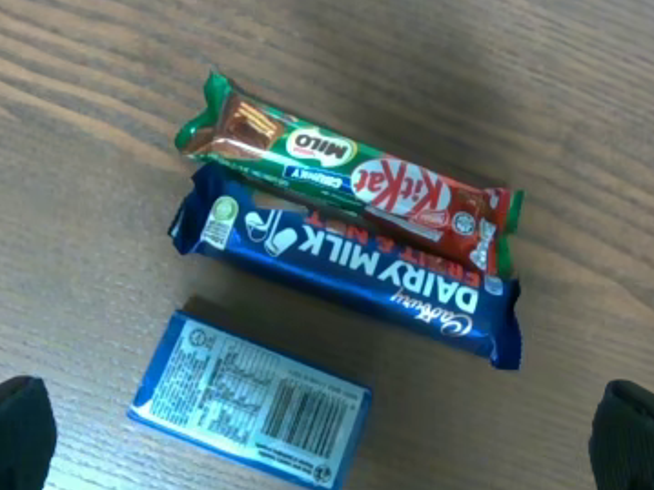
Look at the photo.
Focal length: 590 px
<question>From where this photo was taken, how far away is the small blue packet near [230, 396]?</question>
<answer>200 mm</answer>
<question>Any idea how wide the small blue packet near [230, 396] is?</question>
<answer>37 mm</answer>
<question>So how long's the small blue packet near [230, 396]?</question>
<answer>75 mm</answer>
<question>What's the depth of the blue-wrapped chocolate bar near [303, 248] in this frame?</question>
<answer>223 mm</answer>
